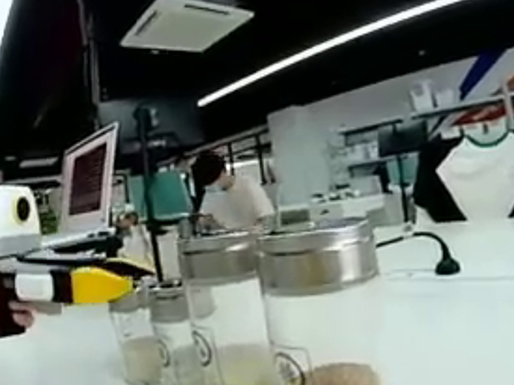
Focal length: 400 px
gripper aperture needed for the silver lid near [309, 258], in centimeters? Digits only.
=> 2.7
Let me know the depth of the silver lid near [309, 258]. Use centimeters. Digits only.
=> 15.8
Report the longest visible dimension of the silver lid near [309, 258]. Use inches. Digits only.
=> 2.0
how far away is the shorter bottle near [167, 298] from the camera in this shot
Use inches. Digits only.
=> 9.7
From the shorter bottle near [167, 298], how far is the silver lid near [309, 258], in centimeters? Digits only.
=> 13.0
